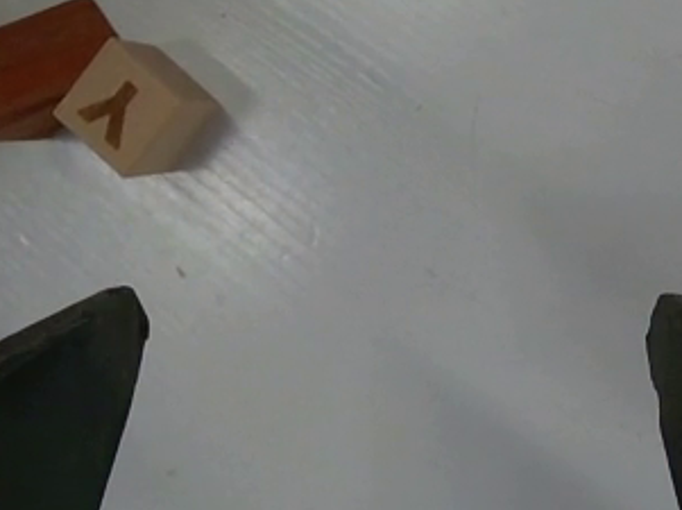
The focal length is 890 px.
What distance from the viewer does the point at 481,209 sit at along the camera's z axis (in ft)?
0.891

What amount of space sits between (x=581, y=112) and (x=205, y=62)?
0.393 feet

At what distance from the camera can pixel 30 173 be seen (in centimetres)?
30.8

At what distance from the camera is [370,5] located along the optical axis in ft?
0.890

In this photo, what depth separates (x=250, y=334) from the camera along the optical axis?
0.296m

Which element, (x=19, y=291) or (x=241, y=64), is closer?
(x=241, y=64)

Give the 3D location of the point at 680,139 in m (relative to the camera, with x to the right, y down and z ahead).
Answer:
(0.100, -0.034, 0.254)

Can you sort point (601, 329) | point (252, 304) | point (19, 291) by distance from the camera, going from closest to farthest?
point (601, 329) < point (252, 304) < point (19, 291)

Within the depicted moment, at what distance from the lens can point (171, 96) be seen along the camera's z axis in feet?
0.857

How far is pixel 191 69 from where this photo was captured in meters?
0.289

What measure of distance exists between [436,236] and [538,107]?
5.0 centimetres

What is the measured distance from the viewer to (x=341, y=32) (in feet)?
0.901

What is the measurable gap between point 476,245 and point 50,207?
0.471 ft

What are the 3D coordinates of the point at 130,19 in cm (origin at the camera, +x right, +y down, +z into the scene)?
(-6.8, -7.7, 29.2)

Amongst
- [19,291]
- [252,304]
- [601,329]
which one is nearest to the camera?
[601,329]

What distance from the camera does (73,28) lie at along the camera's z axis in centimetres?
28.8

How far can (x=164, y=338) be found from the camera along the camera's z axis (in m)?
0.304

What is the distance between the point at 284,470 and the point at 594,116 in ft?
0.496

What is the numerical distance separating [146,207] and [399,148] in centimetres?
8.7

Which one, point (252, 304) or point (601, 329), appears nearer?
point (601, 329)

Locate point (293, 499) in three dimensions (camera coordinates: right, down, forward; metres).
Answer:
(-0.015, 0.080, 0.301)

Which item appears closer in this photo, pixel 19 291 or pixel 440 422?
pixel 440 422

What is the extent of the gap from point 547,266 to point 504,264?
0.013 meters
